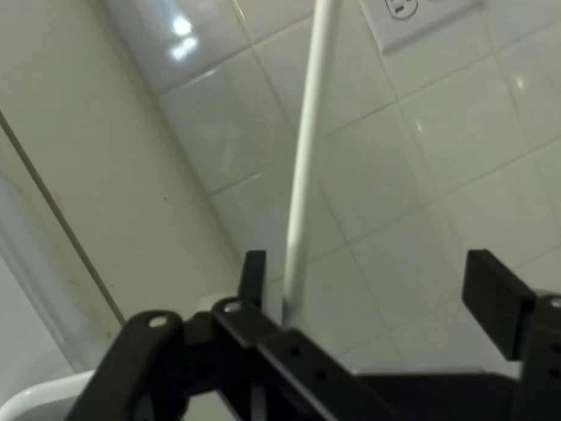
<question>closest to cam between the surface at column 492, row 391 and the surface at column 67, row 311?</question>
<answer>Of the surface at column 492, row 391 and the surface at column 67, row 311, the one in front from the camera's view is the surface at column 492, row 391.</answer>
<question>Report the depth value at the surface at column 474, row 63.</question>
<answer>The surface at column 474, row 63 appears at a camera distance of 445 millimetres.</answer>
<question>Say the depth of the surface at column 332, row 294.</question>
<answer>From where the picture was taken, the surface at column 332, row 294 is about 474 millimetres away.</answer>
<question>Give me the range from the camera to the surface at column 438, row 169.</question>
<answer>The z-distance from the camera to the surface at column 438, row 169 is 459 millimetres.</answer>
